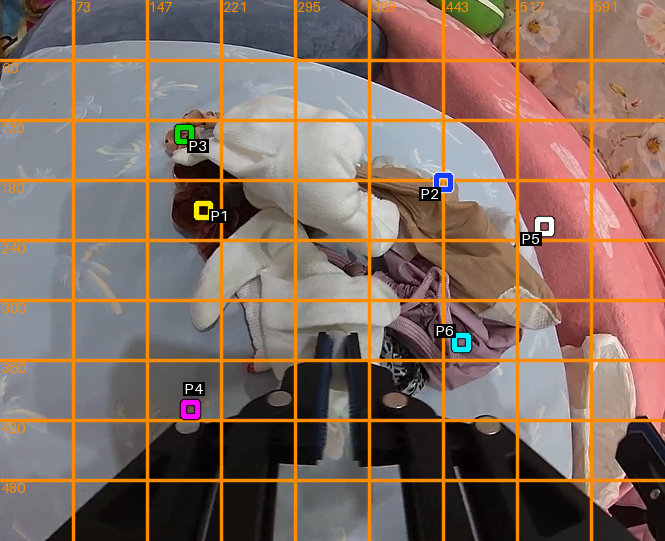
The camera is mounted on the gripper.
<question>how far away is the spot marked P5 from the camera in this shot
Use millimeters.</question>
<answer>The depth is 365 mm.</answer>
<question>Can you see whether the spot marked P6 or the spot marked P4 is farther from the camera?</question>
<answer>My answer is the spot marked P6.</answer>
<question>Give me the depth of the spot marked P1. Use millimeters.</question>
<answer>The camera is 141 mm from the spot marked P1.</answer>
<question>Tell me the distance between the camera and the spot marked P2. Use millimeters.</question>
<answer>It's roughly 144 mm from the lens.</answer>
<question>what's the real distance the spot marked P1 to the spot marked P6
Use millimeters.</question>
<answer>About 149 mm.</answer>
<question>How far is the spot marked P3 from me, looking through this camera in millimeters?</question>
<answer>That's 160 mm.</answer>
